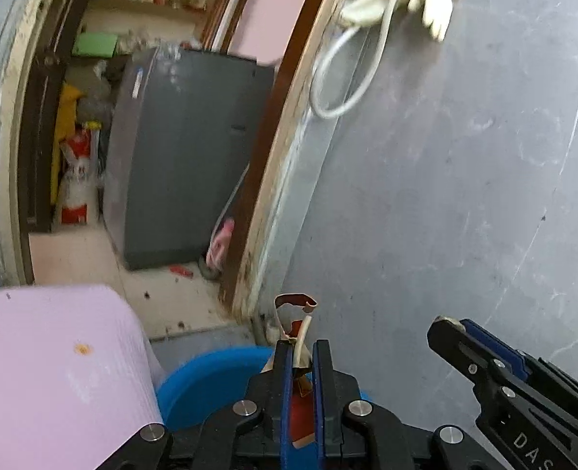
Need to know how much deeper the spot at (515, 76) is than the spot at (146, 377).
(1) 23.7 cm
(2) 5.8 cm
(3) 47.8 cm
(4) 11.7 cm
1
Need to know how much deeper the spot at (457, 158) is than the spot at (525, 287).
(1) 17.7 cm
(2) 11.8 cm
2
Need to know how much deeper the spot at (256, 124) is than the spot at (517, 458).
(1) 107.0 cm
(2) 197.7 cm
(3) 365.2 cm
(4) 58.0 cm
1
